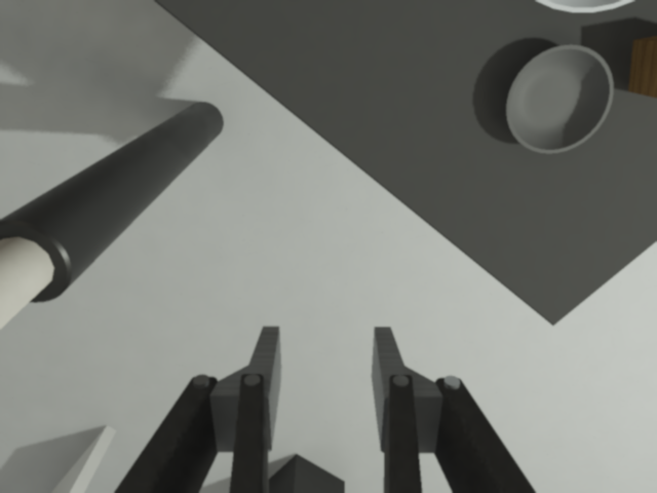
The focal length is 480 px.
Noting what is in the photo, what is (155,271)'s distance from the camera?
1298 millimetres

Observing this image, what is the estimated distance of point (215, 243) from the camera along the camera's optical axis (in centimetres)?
126.2

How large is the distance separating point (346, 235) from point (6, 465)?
4.680 ft

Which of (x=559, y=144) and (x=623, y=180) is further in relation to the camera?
(x=623, y=180)

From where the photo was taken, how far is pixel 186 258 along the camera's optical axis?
128.1 centimetres

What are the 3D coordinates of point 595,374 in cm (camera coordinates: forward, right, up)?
(144.4, 81.1, -38.8)

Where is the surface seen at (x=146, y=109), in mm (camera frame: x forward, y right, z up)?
(1115, -427, 321)

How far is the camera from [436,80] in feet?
1.329

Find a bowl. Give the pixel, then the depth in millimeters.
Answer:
(559, 99), 408 millimeters

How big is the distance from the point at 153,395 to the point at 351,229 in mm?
829

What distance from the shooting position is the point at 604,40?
1.285 feet

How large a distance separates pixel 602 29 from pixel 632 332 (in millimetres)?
1263

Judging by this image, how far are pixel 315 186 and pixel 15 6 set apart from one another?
0.756 meters

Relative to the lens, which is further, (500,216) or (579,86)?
(500,216)

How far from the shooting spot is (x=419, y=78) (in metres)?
0.405

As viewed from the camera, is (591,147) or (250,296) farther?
(250,296)

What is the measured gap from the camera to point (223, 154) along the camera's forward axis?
45.67 inches

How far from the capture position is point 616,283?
4.300ft
